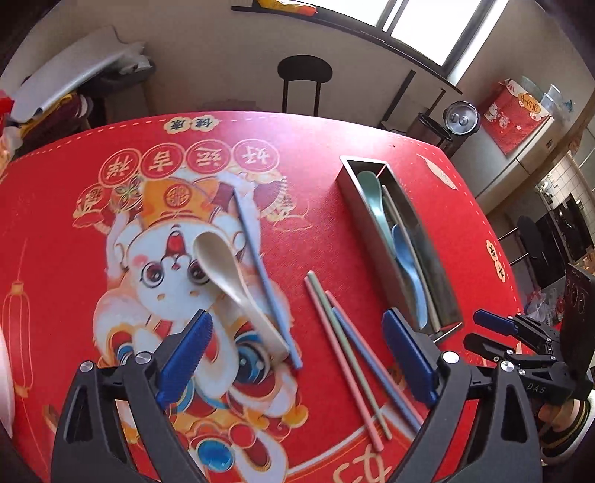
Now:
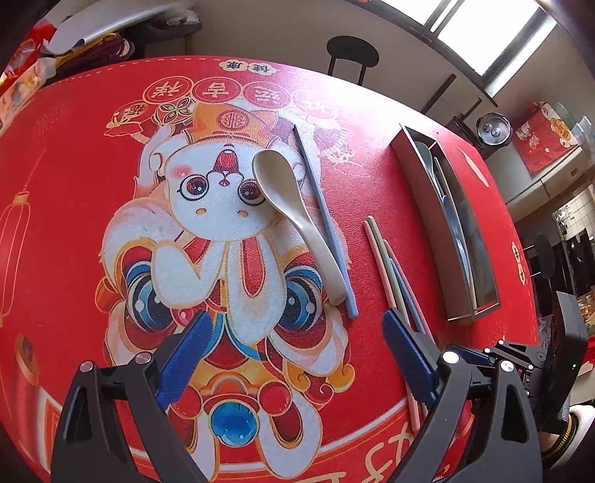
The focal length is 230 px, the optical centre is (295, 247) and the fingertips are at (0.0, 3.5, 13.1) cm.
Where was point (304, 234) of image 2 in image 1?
[242, 309]
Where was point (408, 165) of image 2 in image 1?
[353, 203]
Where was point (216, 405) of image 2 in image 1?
[199, 442]
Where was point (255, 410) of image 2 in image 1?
[229, 445]
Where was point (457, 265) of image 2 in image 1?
[405, 302]
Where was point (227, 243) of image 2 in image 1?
[186, 321]
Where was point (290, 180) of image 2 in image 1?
[228, 257]
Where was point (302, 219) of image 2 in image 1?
[240, 293]
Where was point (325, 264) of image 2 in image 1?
[263, 330]
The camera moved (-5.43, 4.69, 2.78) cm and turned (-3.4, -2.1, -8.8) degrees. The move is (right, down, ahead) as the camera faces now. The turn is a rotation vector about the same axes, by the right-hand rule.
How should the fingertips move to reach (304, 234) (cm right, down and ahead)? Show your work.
Match in image 1: (242, 309)
Lens distortion: small
Without the rotation = (242, 309) rotated by (3.4, 2.1, 8.8) degrees = (244, 286)
Disparity in x = 244 - 304 = -60 px
Pixels from centre = 244 - 295 = -51 px
Depth = (focal length · move right - pixels from centre · move ahead) / disparity = (230 · (-5.43) - (-51) · 2.78) / (-60) = (-1248.9 - (-141.78)) / (-60) = -1107.12 / (-60) = 18.5 cm
Right of the camera = (x - centre x) · depth / focal length = (304 - 295) · 18.5 / 230 = 0.7 cm
Down from the camera = (y - centre y) · depth / focal length = (234 - 247) · 18.5 / 230 = -1.0 cm
Offset = (right, down, depth) - fingertips = (0.7, -1.0, 18.5) - (0.0, 3.5, 13.1) = (0.7, -4.5, 5.4) cm
Between the fingers? no
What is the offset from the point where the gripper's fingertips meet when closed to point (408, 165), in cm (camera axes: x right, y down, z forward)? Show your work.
Match in image 1: (353, 203)
Lens distortion: too large to triangulate
Depth by eye ≈ 27.8 cm
Right of the camera ≈ 15.7 cm
Down from the camera ≈ -11.4 cm
Offset = (right, down, depth) - fingertips = (15.7, -11.4, 27.8) - (0.0, 3.5, 13.1) = (15.7, -14.9, 14.7) cm
Between the fingers? no
